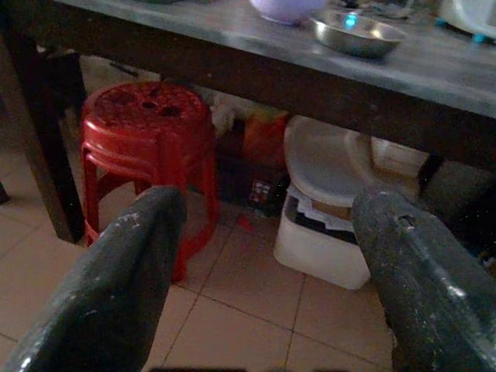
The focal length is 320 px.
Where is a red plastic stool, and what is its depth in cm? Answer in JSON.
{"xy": [146, 140], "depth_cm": 64.7}
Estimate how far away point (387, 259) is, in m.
0.080
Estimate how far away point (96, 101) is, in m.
0.719
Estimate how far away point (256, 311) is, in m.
0.910
